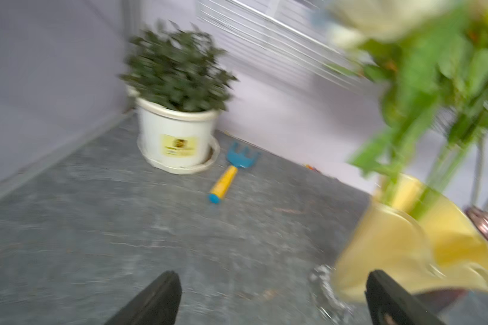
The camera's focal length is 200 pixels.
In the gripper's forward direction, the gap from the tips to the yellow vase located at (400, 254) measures 9cm.
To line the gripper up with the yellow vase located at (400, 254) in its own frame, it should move 14cm to the right and 9cm down.
